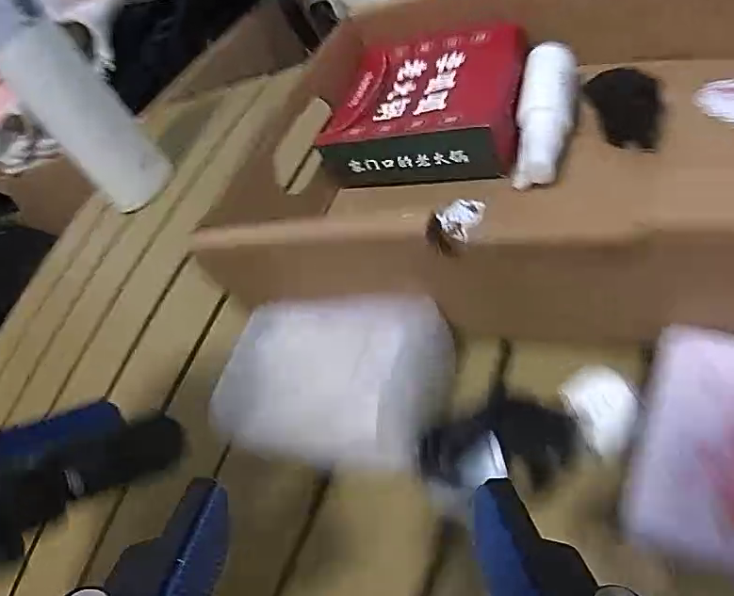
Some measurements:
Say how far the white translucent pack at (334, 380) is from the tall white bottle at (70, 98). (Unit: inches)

Roughly 13.4 inches

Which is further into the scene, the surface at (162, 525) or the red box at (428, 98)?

The red box at (428, 98)

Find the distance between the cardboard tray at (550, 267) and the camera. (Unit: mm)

Roughly 189 millimeters

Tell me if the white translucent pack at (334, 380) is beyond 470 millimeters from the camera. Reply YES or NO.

NO

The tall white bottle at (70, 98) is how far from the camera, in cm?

Roughly 38.9 centimeters

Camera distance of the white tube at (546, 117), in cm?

Roughly 27.1 centimeters

